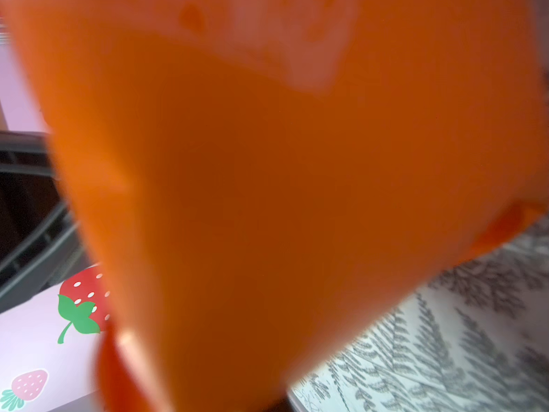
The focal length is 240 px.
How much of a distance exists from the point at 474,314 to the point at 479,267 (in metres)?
0.015

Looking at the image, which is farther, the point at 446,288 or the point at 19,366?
the point at 19,366

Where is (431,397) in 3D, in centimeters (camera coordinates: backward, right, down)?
(-9.7, 5.9, 6.8)

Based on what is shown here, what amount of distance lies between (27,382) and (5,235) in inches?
29.84

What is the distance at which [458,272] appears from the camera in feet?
0.242

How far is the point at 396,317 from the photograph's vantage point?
0.099m

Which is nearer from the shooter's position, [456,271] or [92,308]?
[456,271]

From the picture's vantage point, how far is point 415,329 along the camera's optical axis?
93mm

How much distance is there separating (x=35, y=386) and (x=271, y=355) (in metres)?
0.824

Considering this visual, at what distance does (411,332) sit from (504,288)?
0.129ft

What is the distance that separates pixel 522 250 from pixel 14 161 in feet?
0.451

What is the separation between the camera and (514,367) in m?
0.070

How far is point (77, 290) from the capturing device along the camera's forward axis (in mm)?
568

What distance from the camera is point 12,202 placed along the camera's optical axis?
0.276 feet

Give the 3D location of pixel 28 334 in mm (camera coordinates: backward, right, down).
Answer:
(-520, -594, 290)

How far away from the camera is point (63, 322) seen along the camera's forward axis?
55.2cm

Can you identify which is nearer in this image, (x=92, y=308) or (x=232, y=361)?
(x=232, y=361)

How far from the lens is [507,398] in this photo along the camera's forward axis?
7.4cm

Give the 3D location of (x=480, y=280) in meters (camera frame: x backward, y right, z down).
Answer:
(-0.070, 0.055, 0.019)

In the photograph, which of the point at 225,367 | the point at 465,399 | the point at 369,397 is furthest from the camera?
the point at 369,397

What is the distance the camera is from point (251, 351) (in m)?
0.062

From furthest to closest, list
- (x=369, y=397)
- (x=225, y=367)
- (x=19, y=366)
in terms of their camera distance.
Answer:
(x=19, y=366)
(x=369, y=397)
(x=225, y=367)

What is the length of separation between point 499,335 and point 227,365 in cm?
7.4
